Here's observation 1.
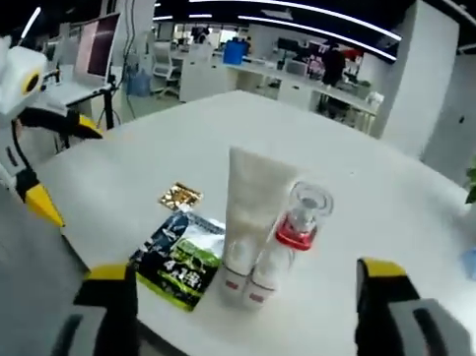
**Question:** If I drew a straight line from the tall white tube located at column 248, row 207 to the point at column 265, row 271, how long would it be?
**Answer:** about 61 mm

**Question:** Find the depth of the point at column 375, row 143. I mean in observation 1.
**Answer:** about 866 mm

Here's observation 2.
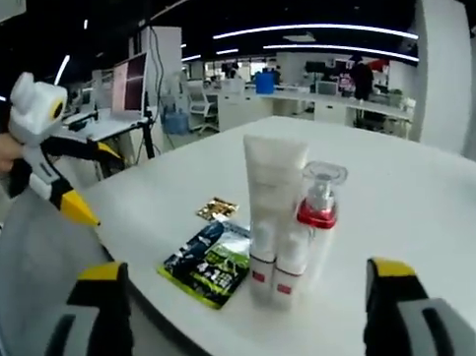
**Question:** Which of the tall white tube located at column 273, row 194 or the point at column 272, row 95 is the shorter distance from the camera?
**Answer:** the tall white tube located at column 273, row 194

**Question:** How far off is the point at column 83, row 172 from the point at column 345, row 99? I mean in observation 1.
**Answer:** about 2509 mm

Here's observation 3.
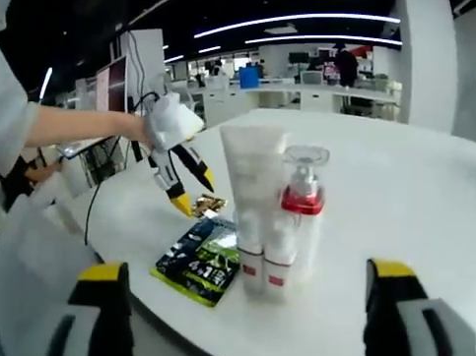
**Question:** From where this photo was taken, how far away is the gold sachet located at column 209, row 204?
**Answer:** about 403 mm

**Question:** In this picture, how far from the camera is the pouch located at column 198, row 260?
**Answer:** about 273 mm

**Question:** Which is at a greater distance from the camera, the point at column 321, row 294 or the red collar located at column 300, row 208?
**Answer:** the point at column 321, row 294

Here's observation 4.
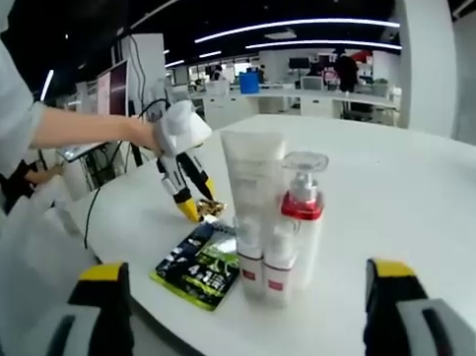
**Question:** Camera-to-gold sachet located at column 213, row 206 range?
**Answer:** about 406 mm

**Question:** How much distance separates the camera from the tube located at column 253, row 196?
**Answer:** about 192 mm

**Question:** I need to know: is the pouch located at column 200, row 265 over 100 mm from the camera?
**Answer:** yep

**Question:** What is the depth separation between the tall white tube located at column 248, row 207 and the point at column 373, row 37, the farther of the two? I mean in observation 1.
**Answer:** about 3129 mm

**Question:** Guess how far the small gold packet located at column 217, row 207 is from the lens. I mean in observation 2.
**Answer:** about 408 mm

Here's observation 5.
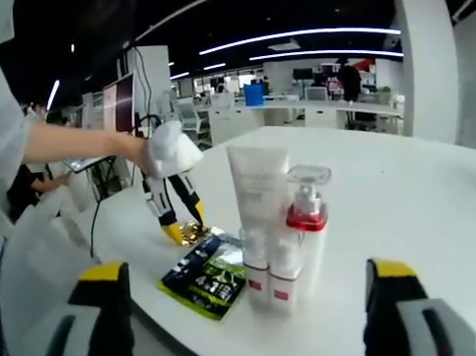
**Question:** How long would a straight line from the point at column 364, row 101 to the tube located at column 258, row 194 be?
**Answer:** about 3817 mm

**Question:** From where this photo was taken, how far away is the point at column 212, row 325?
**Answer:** about 198 mm

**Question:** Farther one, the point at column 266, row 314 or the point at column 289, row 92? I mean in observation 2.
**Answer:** the point at column 289, row 92

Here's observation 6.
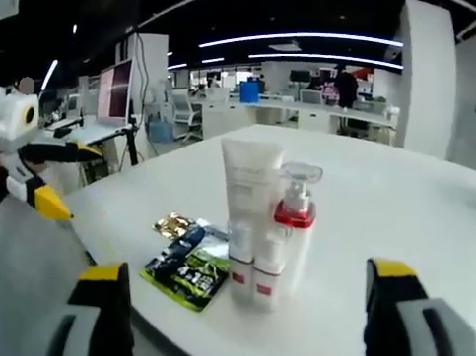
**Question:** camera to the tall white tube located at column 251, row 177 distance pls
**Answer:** about 189 mm

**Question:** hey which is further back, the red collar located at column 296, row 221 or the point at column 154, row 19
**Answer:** the point at column 154, row 19

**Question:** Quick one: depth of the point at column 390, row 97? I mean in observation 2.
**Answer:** about 2651 mm

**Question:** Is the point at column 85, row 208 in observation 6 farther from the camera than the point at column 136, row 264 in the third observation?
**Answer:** yep

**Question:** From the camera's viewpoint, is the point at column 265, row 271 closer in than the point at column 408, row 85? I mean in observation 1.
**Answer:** yep

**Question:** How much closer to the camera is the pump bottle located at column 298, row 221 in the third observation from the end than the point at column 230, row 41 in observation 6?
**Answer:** 4225 mm

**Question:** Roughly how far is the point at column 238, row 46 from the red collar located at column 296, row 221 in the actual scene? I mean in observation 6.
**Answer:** about 5596 mm

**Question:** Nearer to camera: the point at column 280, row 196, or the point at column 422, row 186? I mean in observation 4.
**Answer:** the point at column 280, row 196

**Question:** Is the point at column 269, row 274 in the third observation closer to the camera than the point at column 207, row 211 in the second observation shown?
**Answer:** yep

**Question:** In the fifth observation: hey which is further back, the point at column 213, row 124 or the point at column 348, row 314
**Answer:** the point at column 213, row 124

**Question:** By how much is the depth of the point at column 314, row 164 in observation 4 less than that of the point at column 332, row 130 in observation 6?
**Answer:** 2265 mm

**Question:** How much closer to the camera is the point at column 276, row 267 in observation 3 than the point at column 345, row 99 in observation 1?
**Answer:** 1902 mm

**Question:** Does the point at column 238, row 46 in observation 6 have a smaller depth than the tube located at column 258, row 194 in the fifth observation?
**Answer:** nope

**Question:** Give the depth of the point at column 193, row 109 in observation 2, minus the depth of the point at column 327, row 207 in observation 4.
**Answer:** 3114 mm

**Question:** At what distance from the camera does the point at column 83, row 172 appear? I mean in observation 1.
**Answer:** about 380 mm

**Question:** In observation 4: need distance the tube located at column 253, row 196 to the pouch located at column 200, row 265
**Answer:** about 150 mm

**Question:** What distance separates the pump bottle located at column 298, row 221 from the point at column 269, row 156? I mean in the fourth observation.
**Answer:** about 60 mm

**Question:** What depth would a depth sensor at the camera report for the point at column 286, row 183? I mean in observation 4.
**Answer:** about 178 mm

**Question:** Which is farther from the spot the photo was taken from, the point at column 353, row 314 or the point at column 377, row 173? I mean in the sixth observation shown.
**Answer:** the point at column 377, row 173

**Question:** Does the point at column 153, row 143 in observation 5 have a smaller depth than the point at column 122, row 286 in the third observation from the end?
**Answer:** nope

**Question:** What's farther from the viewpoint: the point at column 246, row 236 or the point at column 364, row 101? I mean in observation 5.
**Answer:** the point at column 364, row 101

